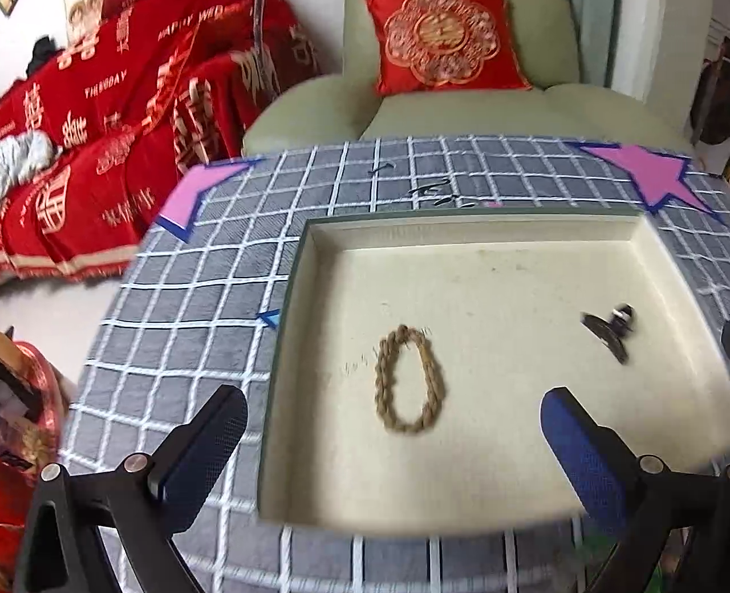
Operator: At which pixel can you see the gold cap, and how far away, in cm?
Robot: I don't see any gold cap in this image.
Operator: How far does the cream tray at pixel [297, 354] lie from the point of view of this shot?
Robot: 22cm.
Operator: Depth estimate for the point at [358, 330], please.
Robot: 23cm.
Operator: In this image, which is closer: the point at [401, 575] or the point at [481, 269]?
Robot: The point at [401, 575].
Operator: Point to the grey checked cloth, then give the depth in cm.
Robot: [189, 308], 27cm
